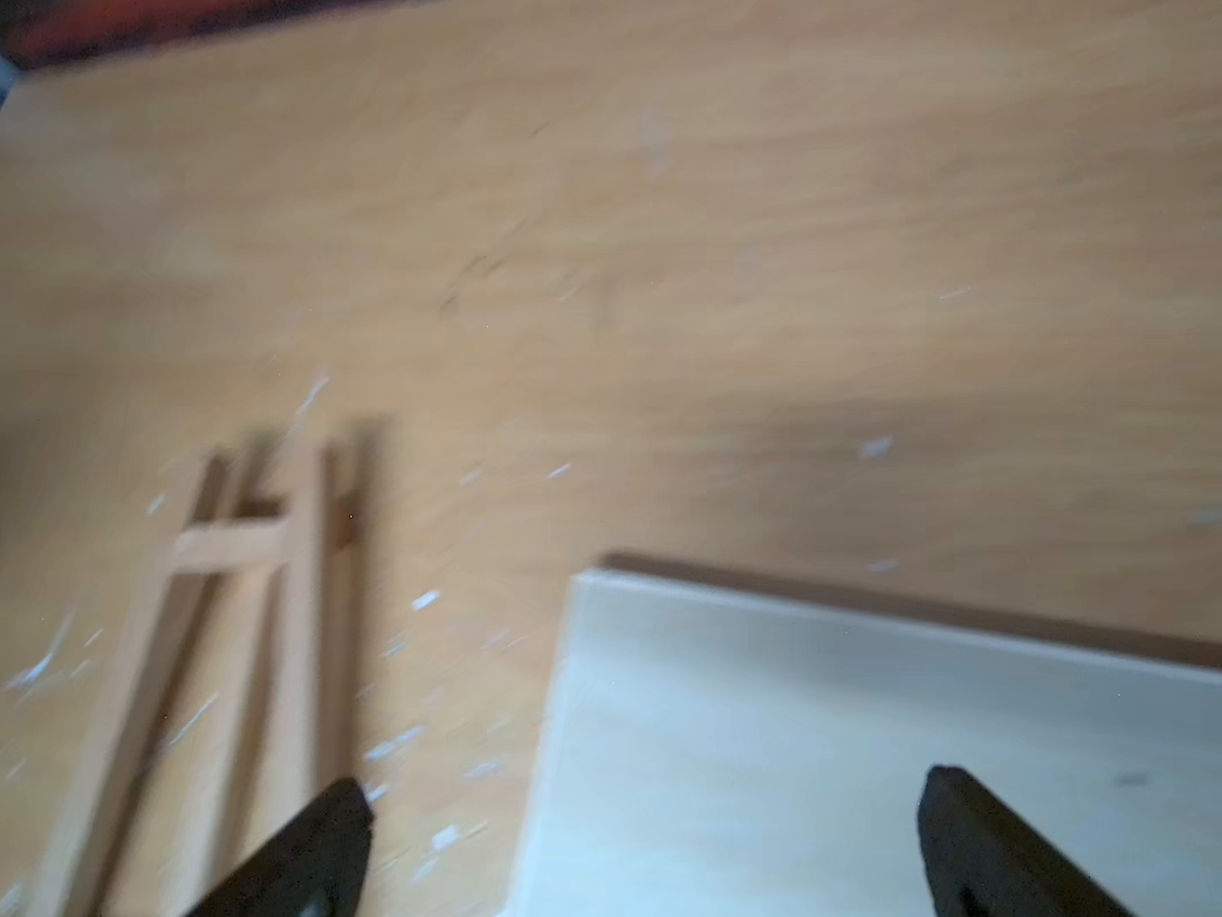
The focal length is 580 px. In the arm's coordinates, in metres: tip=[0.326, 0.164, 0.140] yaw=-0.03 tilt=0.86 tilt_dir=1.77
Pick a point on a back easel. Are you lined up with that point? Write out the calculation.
Back easel: pixel (215, 544)
Where the gripper would land, going straight down: (718, 759)
Error right in the image ≈ -0.260 m
Error up in the image ≈ 0.089 m
Image right, in the arm's axes = (cos(yaw), sin(yaw)) = (cos(-0.03), sin(-0.03)) = (1.000, -0.030)
Image up, in the arm's axes = (-sin(yaw), cos(yaw)) = (0.030, 1.000)
Move = error right * image right + error up * image up = -0.260 * (1.000, -0.030) + 0.089 * (0.030, 1.000) = (-0.257, 0.097) m
Target = tip + move = (0.326, 0.164) + (-0.257, 0.097) = (0.069, 0.261) m
Distance to move = sqrt((-0.257)^2 + 0.097^2) = 0.275 m
Lined up (within 0.02 m)? 0.275 >= 0.02, so no
